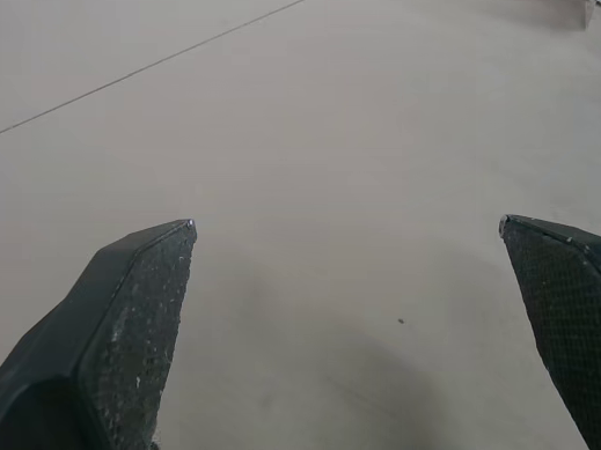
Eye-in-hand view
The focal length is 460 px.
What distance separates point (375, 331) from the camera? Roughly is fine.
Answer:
0.13 metres or so.
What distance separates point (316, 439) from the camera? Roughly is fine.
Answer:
0.11 metres or so.
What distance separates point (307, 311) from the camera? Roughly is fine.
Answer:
0.14 metres or so.
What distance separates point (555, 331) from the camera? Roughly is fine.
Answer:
0.08 metres or so.
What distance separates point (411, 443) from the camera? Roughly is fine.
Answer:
0.11 metres or so.
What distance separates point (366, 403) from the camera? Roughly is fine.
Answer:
0.12 metres or so.
